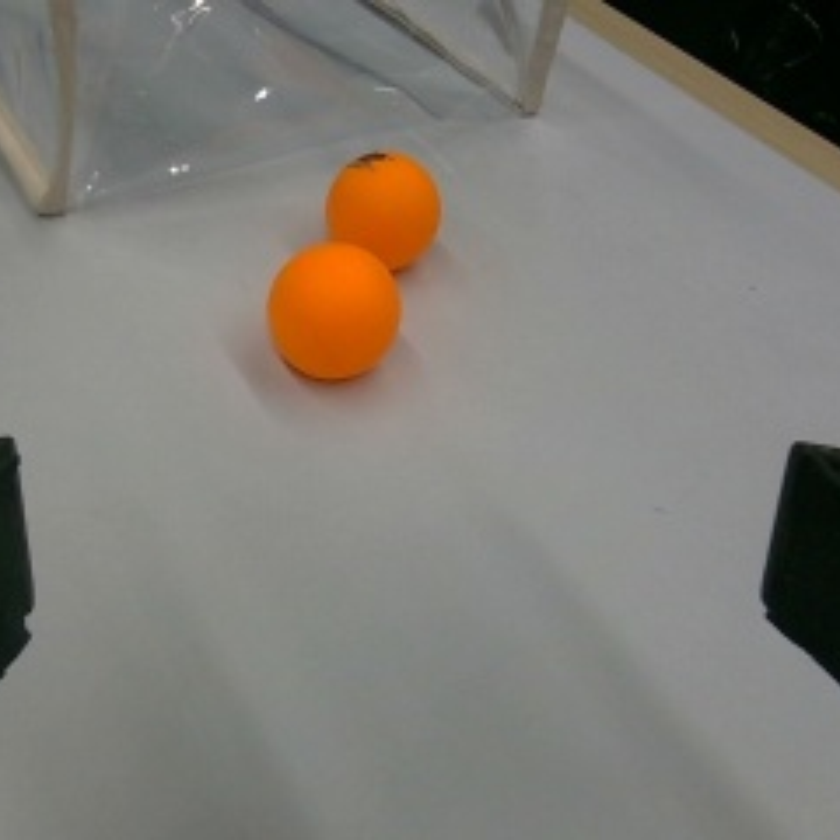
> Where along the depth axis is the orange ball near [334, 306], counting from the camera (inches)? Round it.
8
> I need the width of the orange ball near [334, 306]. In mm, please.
39
